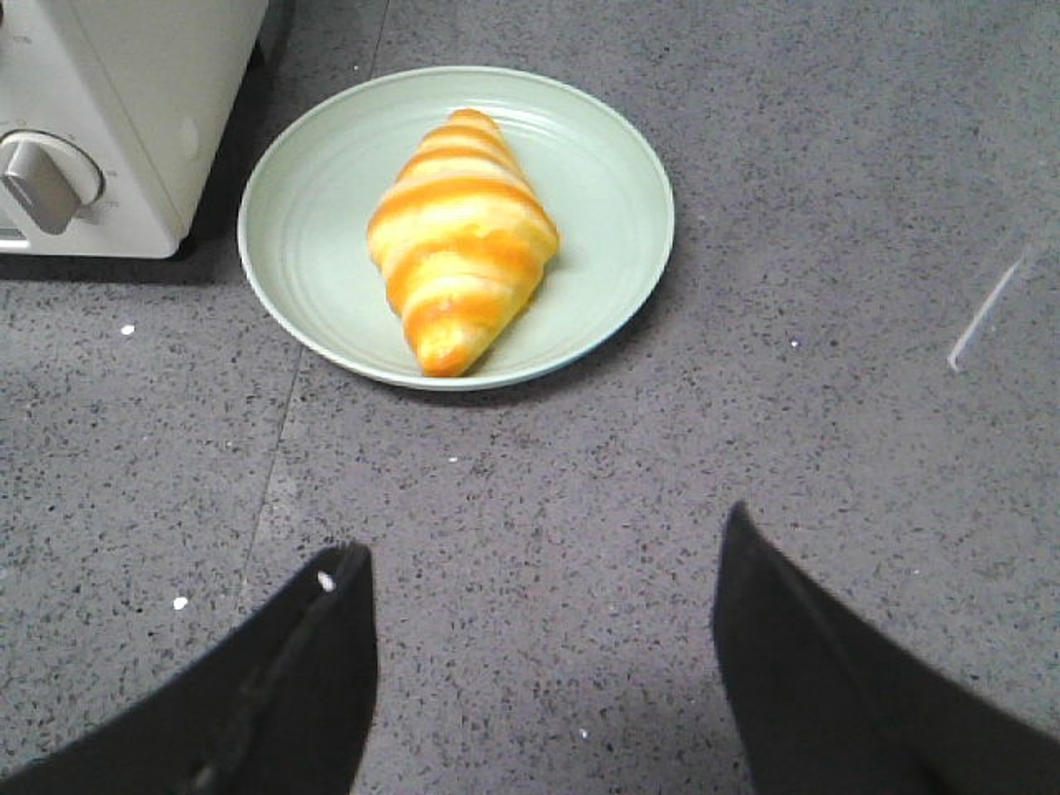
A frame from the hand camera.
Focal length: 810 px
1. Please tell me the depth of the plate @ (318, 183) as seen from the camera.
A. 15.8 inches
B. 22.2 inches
A. 15.8 inches
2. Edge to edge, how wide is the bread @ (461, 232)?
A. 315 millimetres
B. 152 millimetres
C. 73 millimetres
C. 73 millimetres
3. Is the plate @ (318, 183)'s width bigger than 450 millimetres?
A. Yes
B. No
B. No
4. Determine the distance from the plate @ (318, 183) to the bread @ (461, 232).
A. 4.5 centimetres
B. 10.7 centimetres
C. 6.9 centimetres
B. 10.7 centimetres
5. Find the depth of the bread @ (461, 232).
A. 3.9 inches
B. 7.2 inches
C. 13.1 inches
C. 13.1 inches
